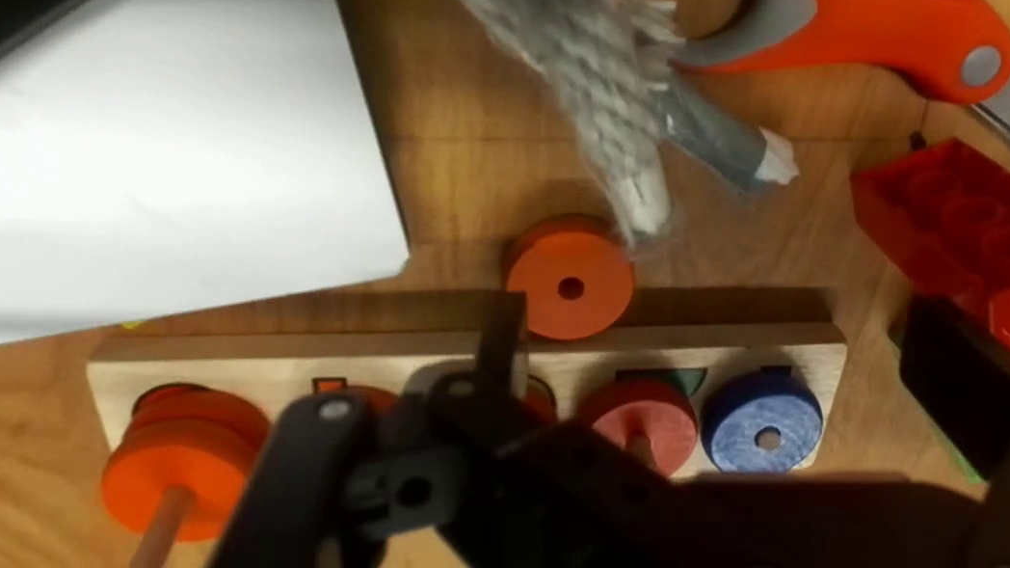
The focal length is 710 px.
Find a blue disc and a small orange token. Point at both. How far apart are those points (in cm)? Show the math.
Blue disc: pixel (760, 412), depth ≈ 20.6 cm
Small orange token: pixel (571, 270), depth ≈ 18.8 cm
Offset across the image ≈ 6.9 cm
Depth offset = 20.6 - 18.8 = 1.8 cm
Straight-line distance = sqrt(offset across the image^2 + depth offset^2) = sqrt(6.9^2 + 1.8^2) = 7.1 cm
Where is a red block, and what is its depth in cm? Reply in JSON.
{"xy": [992, 248], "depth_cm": 15.9}
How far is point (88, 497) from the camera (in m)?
0.22
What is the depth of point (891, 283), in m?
0.22
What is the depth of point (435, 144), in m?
0.18
